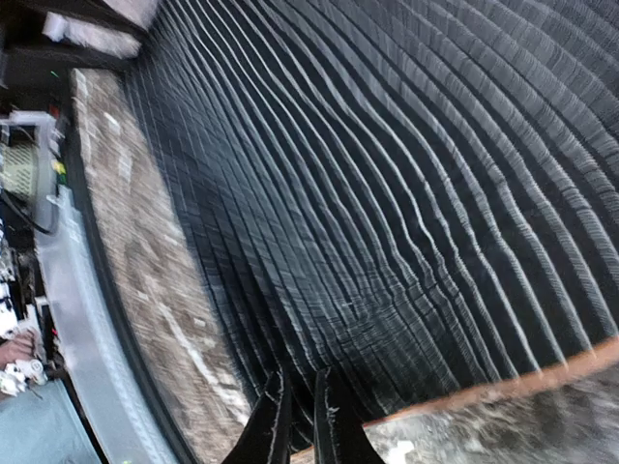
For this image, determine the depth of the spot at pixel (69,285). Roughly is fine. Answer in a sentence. From the lens, the spot at pixel (69,285) is about 369 mm away.
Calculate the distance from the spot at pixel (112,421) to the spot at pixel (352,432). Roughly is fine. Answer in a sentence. The spot at pixel (112,421) and the spot at pixel (352,432) sit about 432 mm from each other.
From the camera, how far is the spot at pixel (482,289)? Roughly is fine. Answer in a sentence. The spot at pixel (482,289) has a depth from the camera of 76 mm.
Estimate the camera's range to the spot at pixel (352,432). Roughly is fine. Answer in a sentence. The depth of the spot at pixel (352,432) is 63 mm.
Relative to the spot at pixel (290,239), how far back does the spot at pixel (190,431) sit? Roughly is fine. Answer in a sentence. Compared with the spot at pixel (290,239), the spot at pixel (190,431) is farther from the lens by 78 mm.
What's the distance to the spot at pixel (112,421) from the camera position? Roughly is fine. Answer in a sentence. The distance between the lens and the spot at pixel (112,421) is 340 mm.
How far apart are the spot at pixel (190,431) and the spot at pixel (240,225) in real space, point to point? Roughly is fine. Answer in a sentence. The distance from the spot at pixel (190,431) to the spot at pixel (240,225) is 163 mm.
